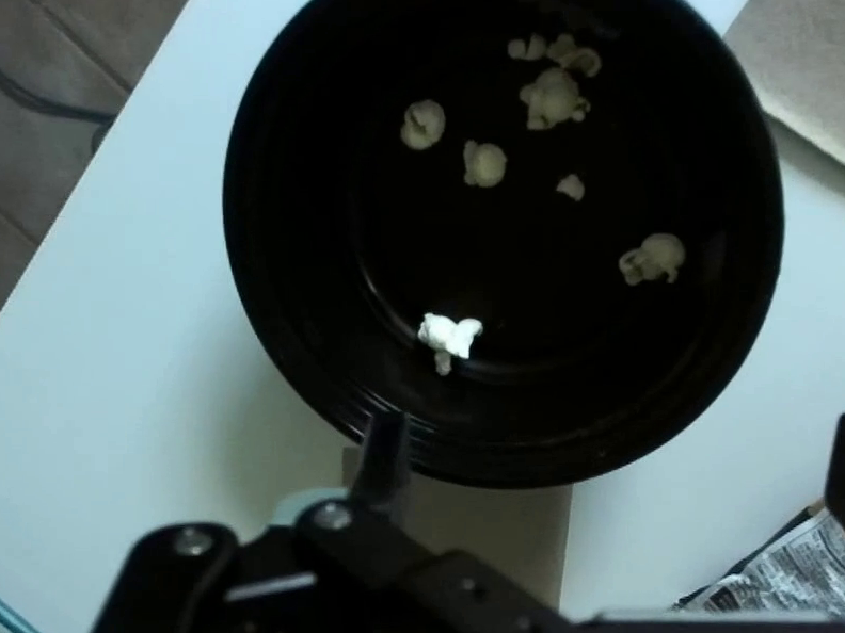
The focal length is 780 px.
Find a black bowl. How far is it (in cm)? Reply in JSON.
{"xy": [373, 244], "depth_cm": 31.3}
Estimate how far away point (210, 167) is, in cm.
32.4
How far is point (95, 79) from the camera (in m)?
1.187
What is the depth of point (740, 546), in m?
0.334
